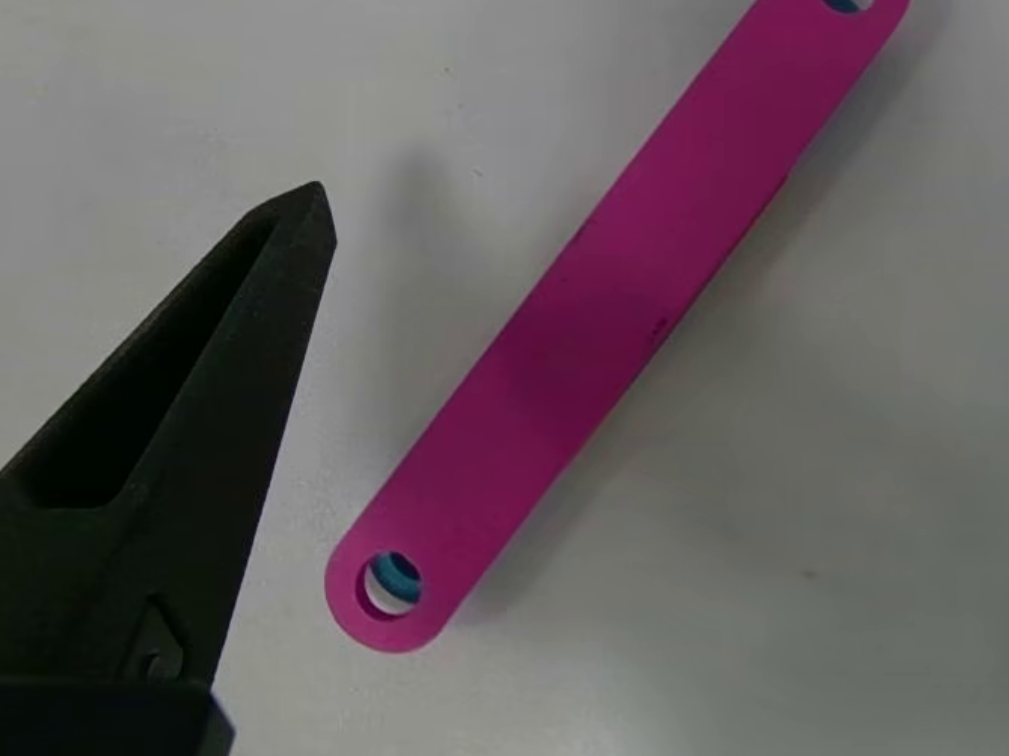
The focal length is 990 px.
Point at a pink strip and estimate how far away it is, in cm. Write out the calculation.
Pixel: (543, 385)
Edges: (565, 248), (670, 329)
Apparent size = √((670 - 565)² + (329 - 248)²) = 133 px
Physical size ≈ 1.9 cm
Depth = focal length · physical size / apparent size = 990 · 1.9 / 133 = 14.1 cm
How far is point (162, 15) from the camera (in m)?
0.165
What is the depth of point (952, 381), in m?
0.151
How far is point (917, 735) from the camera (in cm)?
14.5
